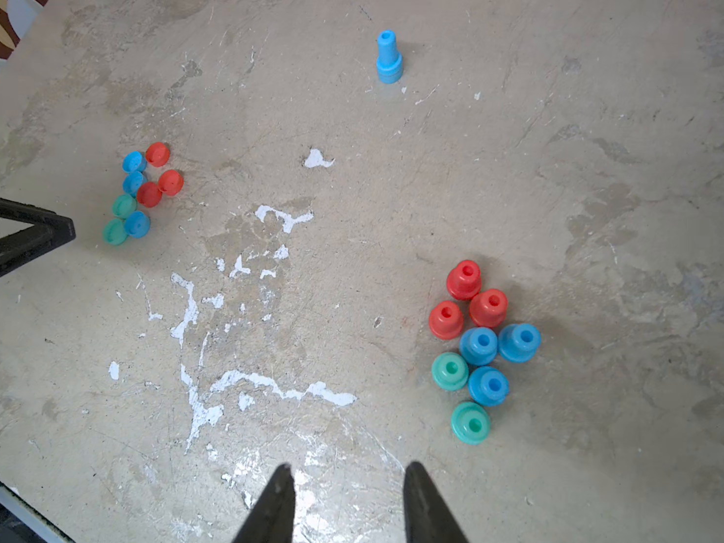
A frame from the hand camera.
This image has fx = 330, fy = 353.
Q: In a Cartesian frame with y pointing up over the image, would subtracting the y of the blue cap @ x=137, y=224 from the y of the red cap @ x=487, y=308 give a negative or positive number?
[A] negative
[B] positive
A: [A] negative
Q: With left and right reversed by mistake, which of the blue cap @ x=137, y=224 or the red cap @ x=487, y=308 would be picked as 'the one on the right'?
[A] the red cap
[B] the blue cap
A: [B] the blue cap
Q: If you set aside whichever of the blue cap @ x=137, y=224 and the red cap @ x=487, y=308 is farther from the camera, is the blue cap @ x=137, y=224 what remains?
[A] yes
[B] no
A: [B] no
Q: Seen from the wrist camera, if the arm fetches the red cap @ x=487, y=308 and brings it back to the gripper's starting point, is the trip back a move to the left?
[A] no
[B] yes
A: [B] yes
